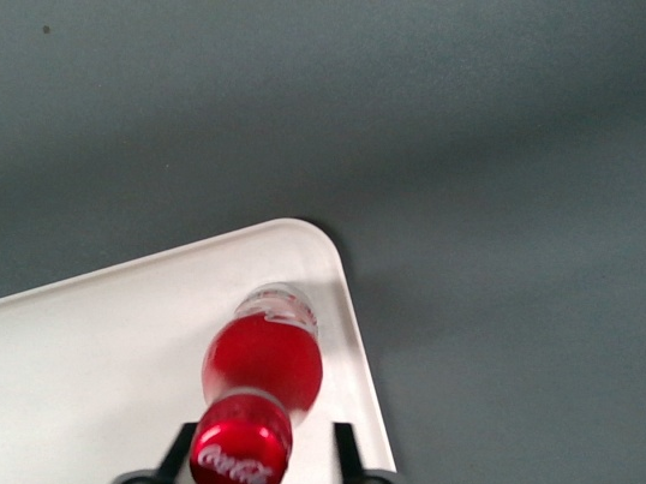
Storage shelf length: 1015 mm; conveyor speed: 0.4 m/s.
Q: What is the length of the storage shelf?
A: The storage shelf is 1015 mm long.
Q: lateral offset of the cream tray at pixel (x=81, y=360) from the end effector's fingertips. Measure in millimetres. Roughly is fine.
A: left: 129
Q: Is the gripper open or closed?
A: The gripper is open, with its fingers apart.
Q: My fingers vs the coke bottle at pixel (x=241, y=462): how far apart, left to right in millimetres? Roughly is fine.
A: left: 3
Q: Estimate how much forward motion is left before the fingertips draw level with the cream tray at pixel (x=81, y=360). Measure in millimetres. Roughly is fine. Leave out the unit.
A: 147
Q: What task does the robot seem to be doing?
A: It seems to be picking up or placing a Coca-Cola bottle.
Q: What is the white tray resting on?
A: a dark grey surface
